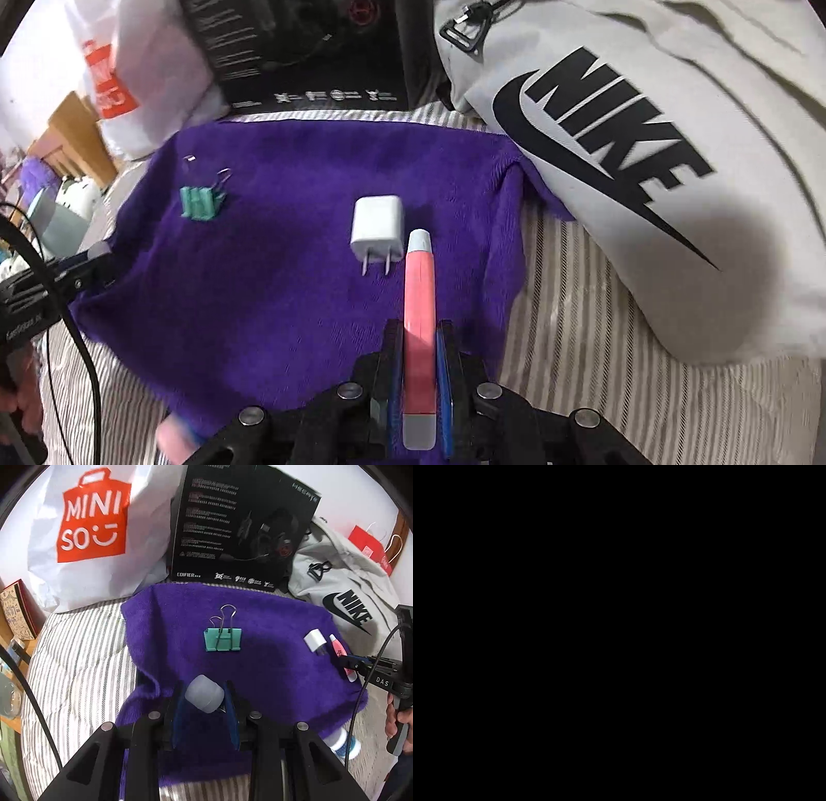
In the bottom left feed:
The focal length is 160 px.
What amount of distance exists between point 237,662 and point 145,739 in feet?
0.47

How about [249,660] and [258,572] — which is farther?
[258,572]

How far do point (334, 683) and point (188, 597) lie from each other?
0.27 meters

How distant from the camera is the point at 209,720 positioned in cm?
13.9

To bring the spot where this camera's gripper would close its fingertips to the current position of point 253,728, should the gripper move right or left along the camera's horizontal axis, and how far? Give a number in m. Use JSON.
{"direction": "right", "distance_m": 0.025}

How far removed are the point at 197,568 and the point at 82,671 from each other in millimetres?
221

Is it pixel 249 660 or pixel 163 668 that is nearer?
pixel 163 668

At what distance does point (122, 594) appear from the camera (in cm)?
19.3

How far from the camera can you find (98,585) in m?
0.15

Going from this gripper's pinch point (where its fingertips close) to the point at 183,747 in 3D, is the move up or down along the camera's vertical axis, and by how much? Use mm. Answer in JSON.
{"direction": "down", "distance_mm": 59}

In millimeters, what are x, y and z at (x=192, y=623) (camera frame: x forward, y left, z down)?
(196, 15, -26)

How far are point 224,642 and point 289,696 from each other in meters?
0.11

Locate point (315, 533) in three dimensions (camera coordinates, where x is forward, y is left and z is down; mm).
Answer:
(181, -202, -201)

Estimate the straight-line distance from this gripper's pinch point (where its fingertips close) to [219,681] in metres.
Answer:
0.04

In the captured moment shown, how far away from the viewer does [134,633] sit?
0.464ft

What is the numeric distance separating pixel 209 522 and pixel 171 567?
93 mm

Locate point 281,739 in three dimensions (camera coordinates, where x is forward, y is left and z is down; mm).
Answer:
(60, -37, 46)

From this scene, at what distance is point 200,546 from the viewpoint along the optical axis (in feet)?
0.66

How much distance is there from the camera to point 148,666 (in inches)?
4.92

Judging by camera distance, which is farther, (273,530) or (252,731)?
(273,530)

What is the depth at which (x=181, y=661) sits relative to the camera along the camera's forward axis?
0.552ft

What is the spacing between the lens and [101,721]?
4.75 inches

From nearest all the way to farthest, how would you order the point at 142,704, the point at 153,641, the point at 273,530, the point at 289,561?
the point at 142,704 < the point at 153,641 < the point at 273,530 < the point at 289,561

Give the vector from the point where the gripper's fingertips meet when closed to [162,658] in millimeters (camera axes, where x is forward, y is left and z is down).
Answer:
(30, 43, -21)

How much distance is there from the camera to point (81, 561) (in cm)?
11.3

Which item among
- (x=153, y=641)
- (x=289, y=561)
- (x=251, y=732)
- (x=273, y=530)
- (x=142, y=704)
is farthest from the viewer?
(x=289, y=561)

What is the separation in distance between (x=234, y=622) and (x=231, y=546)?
0.12m
